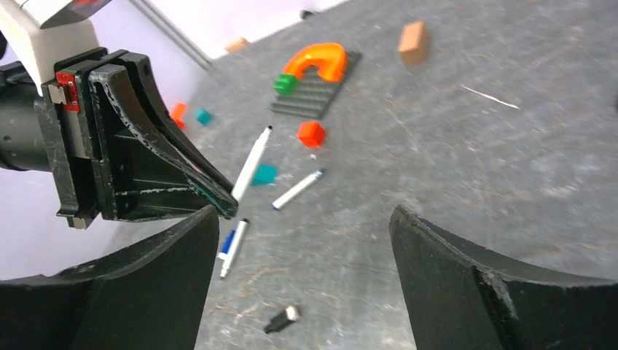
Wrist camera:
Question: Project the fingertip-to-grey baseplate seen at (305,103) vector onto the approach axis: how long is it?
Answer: approx. 0.320 m

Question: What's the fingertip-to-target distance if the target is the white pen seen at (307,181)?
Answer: approx. 0.259 m

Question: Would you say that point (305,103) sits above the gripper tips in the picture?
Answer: yes

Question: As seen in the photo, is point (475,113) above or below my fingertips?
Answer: above

